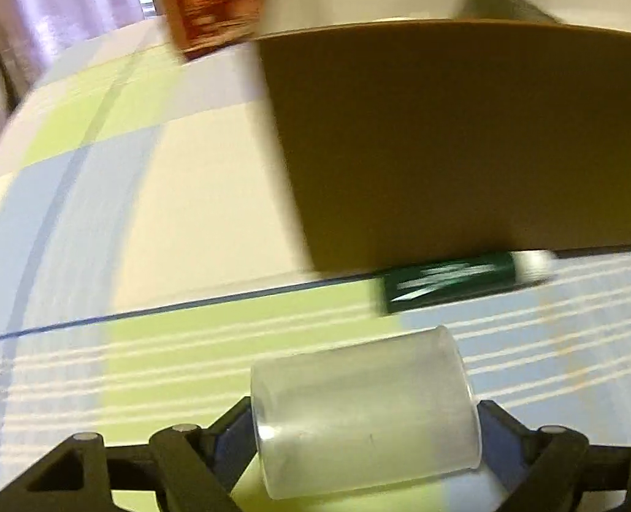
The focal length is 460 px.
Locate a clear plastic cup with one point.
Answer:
(365, 413)

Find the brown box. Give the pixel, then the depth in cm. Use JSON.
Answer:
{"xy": [526, 137], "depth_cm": 15.0}

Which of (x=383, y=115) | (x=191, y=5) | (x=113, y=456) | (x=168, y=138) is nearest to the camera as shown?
(x=113, y=456)

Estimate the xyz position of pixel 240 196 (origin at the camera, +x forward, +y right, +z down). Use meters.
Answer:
(0.267, -0.045, -0.035)

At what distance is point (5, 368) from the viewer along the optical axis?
0.216 m

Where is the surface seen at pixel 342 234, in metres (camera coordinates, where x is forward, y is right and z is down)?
(0.197, 0.011, -0.009)

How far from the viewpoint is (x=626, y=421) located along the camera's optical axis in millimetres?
149

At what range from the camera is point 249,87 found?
34.7 centimetres

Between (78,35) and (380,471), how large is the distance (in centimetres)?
155.8

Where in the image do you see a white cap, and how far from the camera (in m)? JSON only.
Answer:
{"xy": [534, 267], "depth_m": 0.195}

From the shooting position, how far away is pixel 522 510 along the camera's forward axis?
0.061m

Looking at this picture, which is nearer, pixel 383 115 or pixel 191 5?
pixel 383 115

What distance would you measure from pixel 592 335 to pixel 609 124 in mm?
96

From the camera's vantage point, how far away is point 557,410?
160mm

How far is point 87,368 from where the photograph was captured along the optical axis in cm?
20.9

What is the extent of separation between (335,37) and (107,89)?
14.31 inches

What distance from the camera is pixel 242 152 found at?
0.294 metres

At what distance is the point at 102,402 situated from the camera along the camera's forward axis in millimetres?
196

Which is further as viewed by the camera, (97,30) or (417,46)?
(97,30)

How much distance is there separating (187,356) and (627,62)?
0.217 metres
